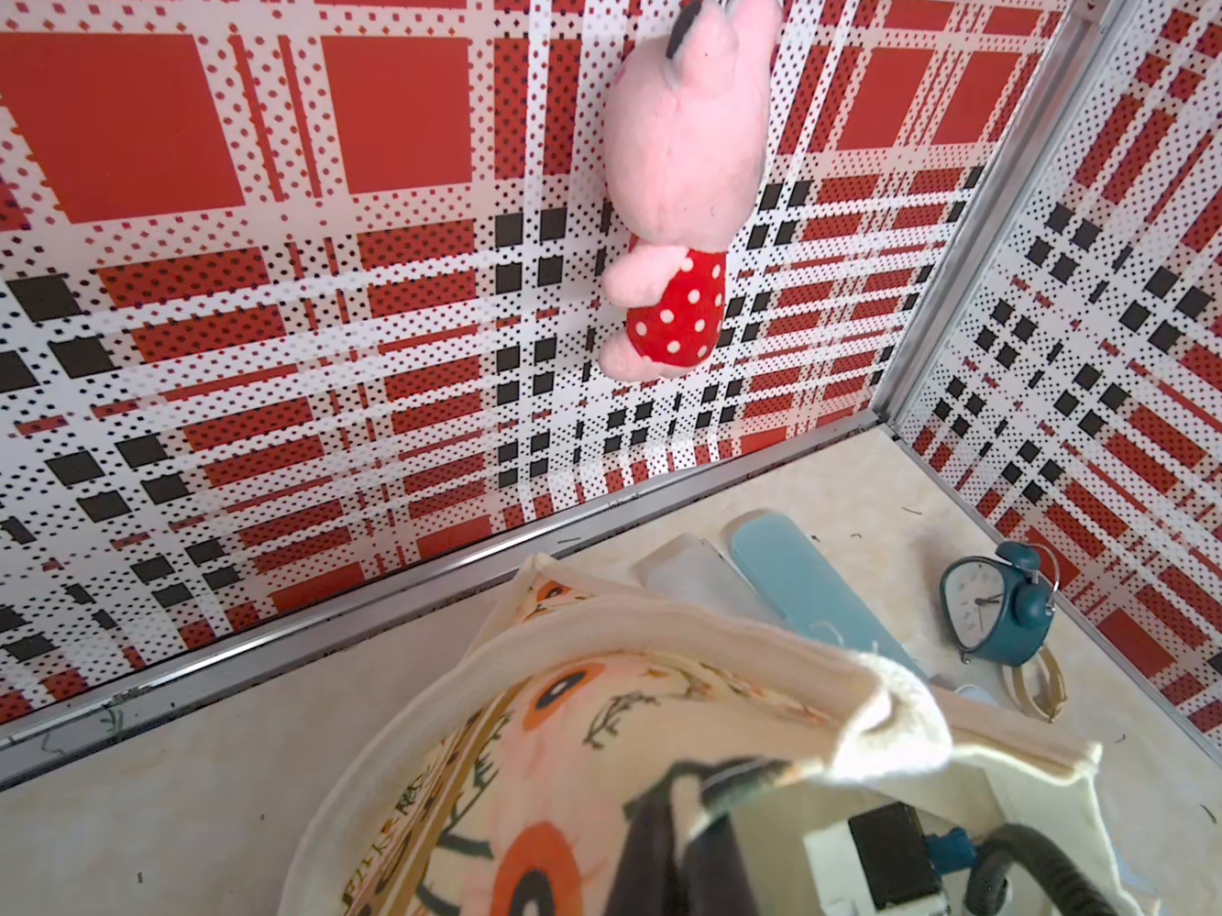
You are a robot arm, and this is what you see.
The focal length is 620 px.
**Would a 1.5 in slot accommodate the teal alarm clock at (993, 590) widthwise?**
Nope

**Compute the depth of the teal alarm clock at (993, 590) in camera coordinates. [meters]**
Approx. 0.553 m

